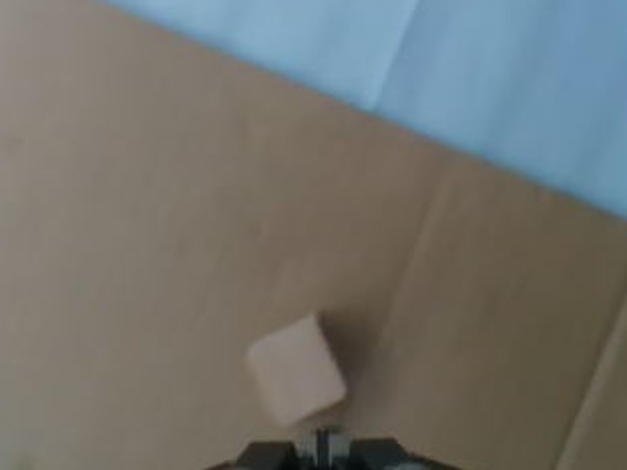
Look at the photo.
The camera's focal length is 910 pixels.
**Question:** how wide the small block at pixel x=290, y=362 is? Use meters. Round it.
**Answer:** 0.03 meters

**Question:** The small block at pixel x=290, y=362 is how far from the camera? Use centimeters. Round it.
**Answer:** 34 centimeters

